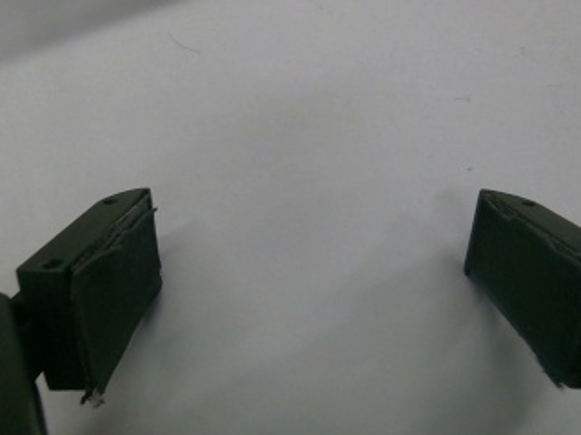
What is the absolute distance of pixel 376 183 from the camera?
114mm

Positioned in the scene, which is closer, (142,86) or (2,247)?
(2,247)

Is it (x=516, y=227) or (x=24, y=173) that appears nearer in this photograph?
(x=516, y=227)

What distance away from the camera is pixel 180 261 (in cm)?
10.3

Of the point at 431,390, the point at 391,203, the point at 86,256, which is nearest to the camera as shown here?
the point at 86,256

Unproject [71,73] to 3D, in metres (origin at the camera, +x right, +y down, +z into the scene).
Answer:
(-0.073, -0.048, 0.129)

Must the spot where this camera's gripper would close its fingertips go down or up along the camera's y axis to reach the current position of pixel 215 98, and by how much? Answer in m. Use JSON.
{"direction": "up", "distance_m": 0.045}

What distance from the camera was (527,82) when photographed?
0.13 metres

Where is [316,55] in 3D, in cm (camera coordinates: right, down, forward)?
(0.9, -5.6, 13.6)

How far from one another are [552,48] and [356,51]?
0.07 metres

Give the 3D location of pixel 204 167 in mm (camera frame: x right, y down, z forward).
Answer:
(-25, -15, 114)

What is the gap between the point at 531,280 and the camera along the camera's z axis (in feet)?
0.24

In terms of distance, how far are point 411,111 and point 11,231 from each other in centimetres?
12.2

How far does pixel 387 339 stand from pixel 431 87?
0.08m

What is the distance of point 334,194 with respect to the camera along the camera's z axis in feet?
0.37

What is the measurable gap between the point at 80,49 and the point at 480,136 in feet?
0.45

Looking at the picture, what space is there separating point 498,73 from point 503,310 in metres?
0.09

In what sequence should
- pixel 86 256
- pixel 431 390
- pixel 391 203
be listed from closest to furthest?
pixel 86 256 → pixel 431 390 → pixel 391 203

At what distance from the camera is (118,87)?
0.415 ft

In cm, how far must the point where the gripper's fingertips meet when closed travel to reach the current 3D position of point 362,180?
2.1

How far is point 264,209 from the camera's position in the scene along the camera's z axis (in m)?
0.11

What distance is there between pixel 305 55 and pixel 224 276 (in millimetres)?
82

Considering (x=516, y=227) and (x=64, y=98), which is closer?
(x=516, y=227)

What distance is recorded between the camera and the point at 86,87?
0.414ft

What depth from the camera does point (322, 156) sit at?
0.12m

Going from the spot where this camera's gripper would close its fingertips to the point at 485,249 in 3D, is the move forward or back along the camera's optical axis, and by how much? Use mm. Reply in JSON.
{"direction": "back", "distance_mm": 27}

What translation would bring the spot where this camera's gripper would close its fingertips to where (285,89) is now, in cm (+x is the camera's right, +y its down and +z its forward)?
(-1.1, -4.8, 1.6)
